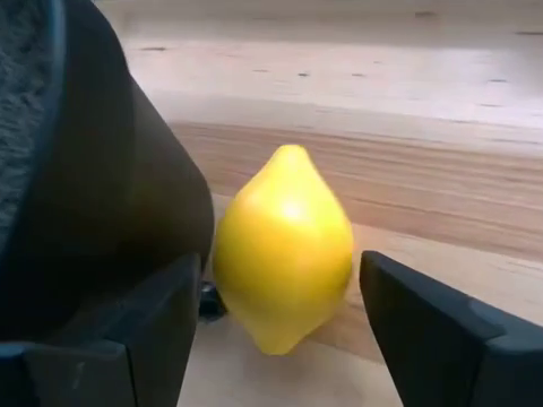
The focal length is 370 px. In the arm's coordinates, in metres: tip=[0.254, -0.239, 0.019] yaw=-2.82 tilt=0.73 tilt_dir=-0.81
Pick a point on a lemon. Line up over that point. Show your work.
Lemon: pixel (285, 249)
Where the gripper would land: (286, 266)
Offset right in the image ≈ 0.003 m
Offset up in the image ≈ 0.003 m
Image right, in the arm's axes = (cos(yaw), sin(yaw)) = (cos(-2.82), sin(-2.82)) = (-0.949, -0.316)
Image up, in the arm's axes = (-sin(yaw), cos(yaw)) = (0.316, -0.949)
Move = offset right * image right + offset up * image up = 0.003 * (-0.949, -0.316) + 0.003 * (0.316, -0.949) = (-0.002, -0.004) m
Goal = tip + move = (0.254, -0.239) + (-0.002, -0.004) = (0.252, -0.243) m
Distance to move = sqrt((-0.002)^2 + (-0.004)^2) = 0.004 m
Lined up to begin with (within 0.02 m)? 0.004 < 0.02, so yes
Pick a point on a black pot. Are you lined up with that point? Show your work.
Black pot: pixel (51, 193)
Where the gripper would land: (286, 266)
Offset right in the image ≈ -0.026 m
Offset up in the image ≈ 0.007 m
Image right, in the arm's axes = (cos(yaw), sin(yaw)) = (cos(-2.82), sin(-2.82)) = (-0.949, -0.316)
Image up, in the arm's axes = (-sin(yaw), cos(yaw)) = (0.316, -0.949)
Move = offset right * image right + offset up * image up = -0.026 * (-0.949, -0.316) + 0.007 * (0.316, -0.949) = (0.027, 0.002) m
Goal = tip + move = (0.254, -0.239) + (0.027, 0.002) = (0.281, -0.237) m
Distance to move = sqrt(0.027^2 + 0.002^2) = 0.027 m
Lined up (within 0.02 m)? 0.027 >= 0.02, so no
